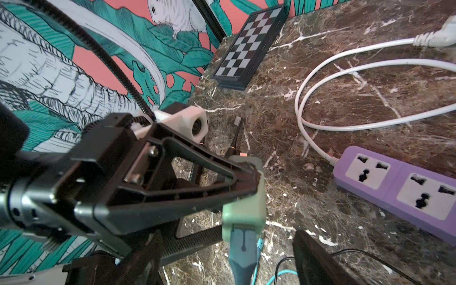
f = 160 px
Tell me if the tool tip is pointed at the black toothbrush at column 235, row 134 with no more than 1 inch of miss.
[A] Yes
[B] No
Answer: [B]
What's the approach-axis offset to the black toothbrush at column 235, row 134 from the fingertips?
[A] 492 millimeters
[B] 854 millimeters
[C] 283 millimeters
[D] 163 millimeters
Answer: [C]
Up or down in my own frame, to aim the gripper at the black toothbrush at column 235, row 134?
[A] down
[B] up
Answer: [A]
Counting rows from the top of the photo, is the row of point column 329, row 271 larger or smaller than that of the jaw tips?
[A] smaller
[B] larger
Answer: [B]
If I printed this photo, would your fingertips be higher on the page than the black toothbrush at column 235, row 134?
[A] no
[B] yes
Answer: [A]
